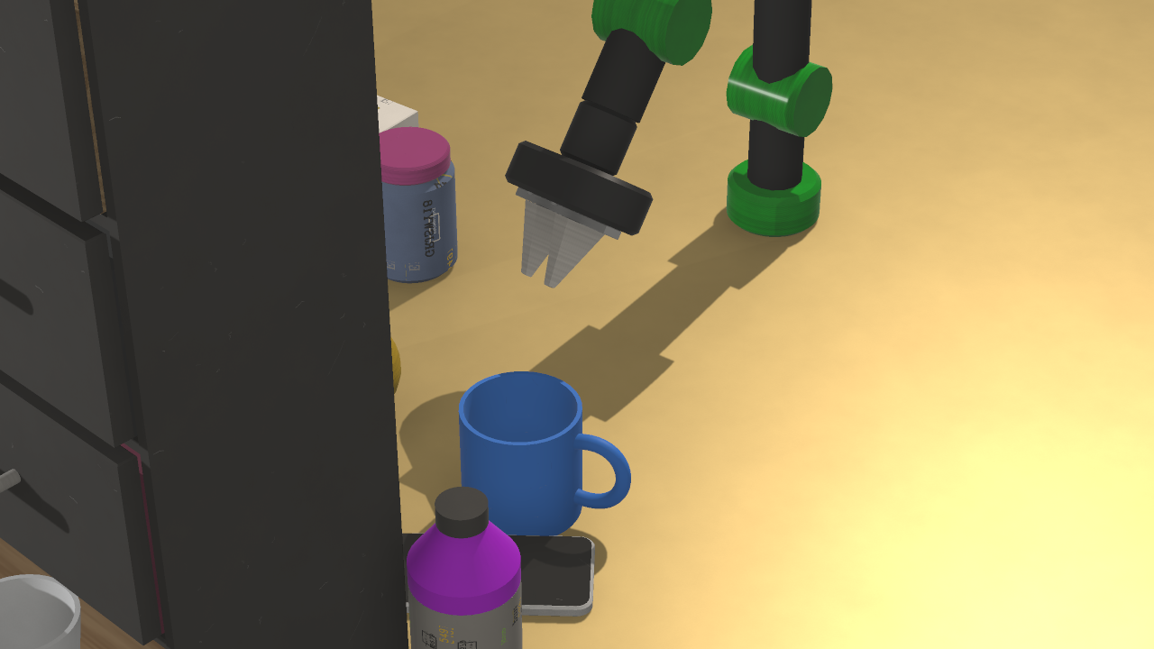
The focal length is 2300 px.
Query: Please tell me the depth of the bottle at (464, 579) as seen from the camera. Give it in feet.
Result: About 4.2 ft.
Query: Distance of the jar at (417, 204) from the lens? Give it in feet.
Result: About 5.5 ft.
Query: Who is nearer to the camera, the mug at (535, 470) or the spot at pixel (226, 631)?
Result: The spot at pixel (226, 631).
Query: Checking: how far is the spot at pixel (790, 45) from my camera right now? Give it in feet.
Result: About 5.5 ft.
Query: Tell me the distance from the camera to the spot at pixel (326, 481). Give it in feet.
Result: About 4.0 ft.
Query: Estimate the real-world distance between the jar at (417, 204) and the mug at (535, 470). Give it in feet.
Result: About 1.0 ft.
Query: How much more distant from the viewpoint is the spot at pixel (519, 226) than the spot at pixel (327, 301)? Give it in feet.
Result: About 2.0 ft.
